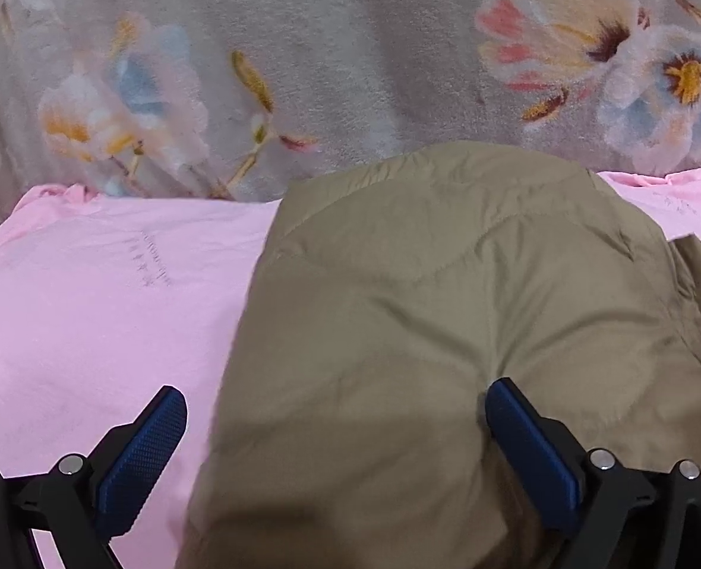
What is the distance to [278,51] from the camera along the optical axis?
0.273m

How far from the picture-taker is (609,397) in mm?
99

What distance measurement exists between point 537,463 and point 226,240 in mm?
312

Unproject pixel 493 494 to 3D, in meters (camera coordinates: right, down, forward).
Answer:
(0.042, 0.061, 0.087)

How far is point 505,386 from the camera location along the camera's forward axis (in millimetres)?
101

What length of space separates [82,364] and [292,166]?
0.910ft

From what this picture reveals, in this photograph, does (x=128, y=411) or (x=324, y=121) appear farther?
(x=324, y=121)

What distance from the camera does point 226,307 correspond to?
265mm

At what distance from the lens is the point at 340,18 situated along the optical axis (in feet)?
0.811

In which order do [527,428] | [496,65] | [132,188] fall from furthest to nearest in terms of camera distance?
[132,188] → [496,65] → [527,428]

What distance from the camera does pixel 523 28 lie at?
23.2 centimetres

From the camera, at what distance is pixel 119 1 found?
0.710 feet

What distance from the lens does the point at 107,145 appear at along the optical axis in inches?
13.87

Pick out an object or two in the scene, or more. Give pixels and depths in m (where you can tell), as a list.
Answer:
- puffy olive-khaki quilted jacket [422, 343]
- smooth pink sheet [52, 320]: 0.235 m

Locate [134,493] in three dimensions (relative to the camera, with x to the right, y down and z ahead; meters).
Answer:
(-0.053, 0.052, 0.068)

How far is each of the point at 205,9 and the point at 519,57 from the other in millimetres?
283

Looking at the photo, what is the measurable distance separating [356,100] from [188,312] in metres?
0.237

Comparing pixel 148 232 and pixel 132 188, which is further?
pixel 132 188
